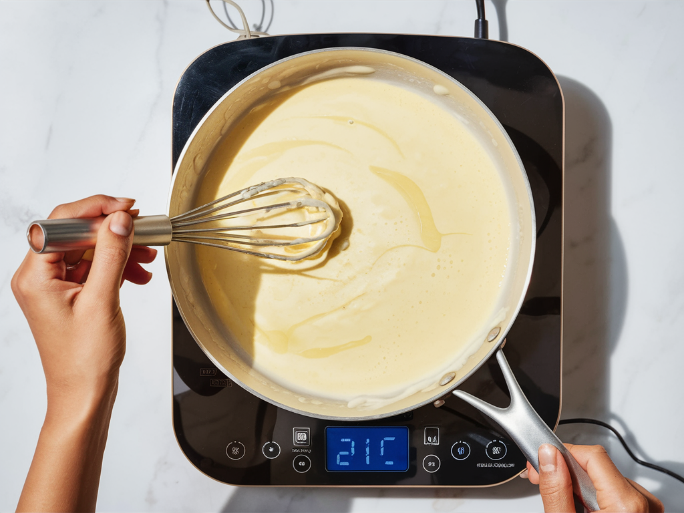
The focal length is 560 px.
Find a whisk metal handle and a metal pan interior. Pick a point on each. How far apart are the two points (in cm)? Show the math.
Whisk metal handle: pixel (89, 230), depth ~ 35.2 cm
Metal pan interior: pixel (247, 105), depth ~ 45.7 cm
Difference in the image plane ~ 13.5 cm
Depth difference = 45.7 - 35.2 = 10.5 cm
Straight-line distance = sqrt(difference in the image plane**2 + depth difference**2) = sqrt(13.5**2 + 10.5**2) = 17.1 cm
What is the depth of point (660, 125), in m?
0.502
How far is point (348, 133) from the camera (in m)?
0.448
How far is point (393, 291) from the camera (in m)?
0.453
